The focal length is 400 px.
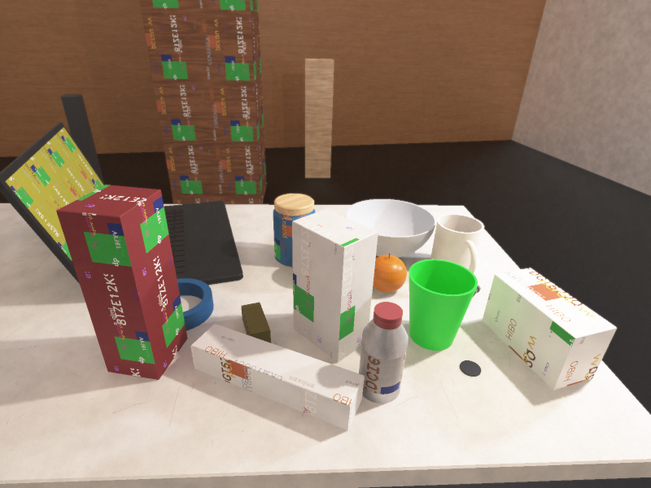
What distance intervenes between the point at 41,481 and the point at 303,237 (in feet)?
1.114

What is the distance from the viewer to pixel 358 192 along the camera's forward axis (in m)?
2.838

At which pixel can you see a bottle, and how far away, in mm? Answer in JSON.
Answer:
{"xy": [383, 354], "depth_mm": 413}

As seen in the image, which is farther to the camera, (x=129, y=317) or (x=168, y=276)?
(x=168, y=276)

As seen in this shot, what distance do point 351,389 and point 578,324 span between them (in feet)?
0.883

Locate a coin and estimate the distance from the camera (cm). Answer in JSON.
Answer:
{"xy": [470, 368], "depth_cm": 49.5}

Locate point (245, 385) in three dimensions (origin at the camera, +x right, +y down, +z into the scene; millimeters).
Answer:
(-91, 161, 456)

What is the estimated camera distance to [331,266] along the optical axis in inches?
17.59

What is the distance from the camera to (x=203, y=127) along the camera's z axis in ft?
7.441

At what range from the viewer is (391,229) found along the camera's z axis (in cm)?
80.3

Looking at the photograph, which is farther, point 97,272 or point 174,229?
point 174,229

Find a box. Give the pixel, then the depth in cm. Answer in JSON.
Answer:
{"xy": [332, 281], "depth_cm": 45.4}

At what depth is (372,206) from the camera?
803 millimetres

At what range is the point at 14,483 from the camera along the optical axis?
363 mm

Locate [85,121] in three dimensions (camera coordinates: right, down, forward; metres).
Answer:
(-0.831, -0.423, 1.383)

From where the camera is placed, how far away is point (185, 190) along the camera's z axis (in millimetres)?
2443

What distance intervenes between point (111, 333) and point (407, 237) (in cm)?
44.7

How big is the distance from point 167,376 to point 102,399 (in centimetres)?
6.8

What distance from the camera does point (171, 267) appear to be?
1.540ft

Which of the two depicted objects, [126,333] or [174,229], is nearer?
[126,333]
